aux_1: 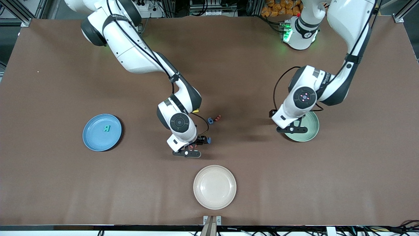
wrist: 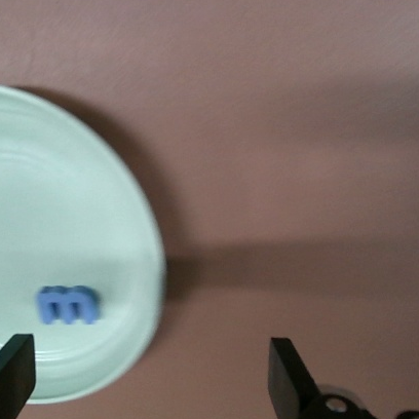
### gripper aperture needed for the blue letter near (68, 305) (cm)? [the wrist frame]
~2.4 cm

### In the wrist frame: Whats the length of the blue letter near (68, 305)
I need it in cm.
~4.0 cm

